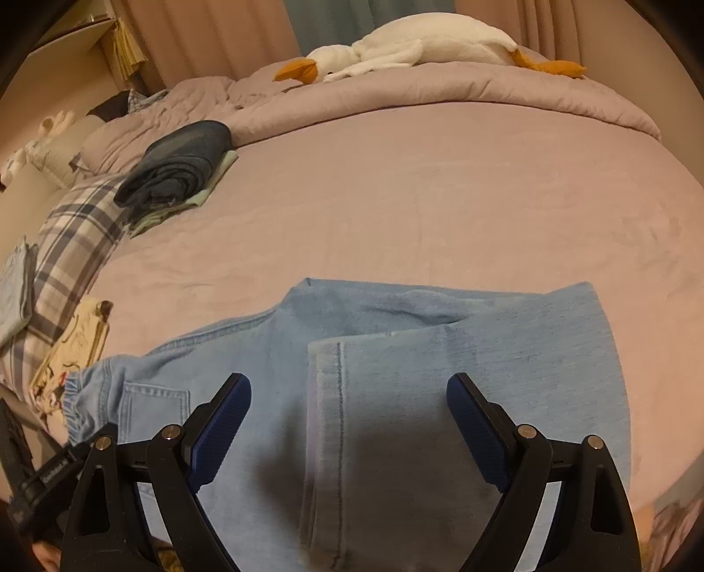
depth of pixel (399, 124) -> approximately 39.0 cm
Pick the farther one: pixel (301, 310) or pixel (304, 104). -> pixel (304, 104)
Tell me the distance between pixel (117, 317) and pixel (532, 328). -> approximately 47.0 cm
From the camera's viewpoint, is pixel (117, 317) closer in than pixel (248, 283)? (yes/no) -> no
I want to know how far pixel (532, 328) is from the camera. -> approximately 13.3 cm
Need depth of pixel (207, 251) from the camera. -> approximately 30.4 cm
